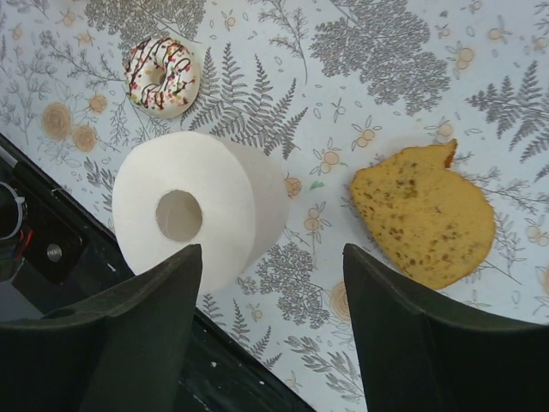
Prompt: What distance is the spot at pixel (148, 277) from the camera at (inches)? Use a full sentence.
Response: The distance from the camera to the spot at pixel (148, 277) is 4.0 inches.

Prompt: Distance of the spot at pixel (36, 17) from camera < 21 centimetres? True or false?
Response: false

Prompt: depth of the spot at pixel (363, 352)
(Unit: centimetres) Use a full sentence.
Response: The spot at pixel (363, 352) is at a depth of 11.7 centimetres.

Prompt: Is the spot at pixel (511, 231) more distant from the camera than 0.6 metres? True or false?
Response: false

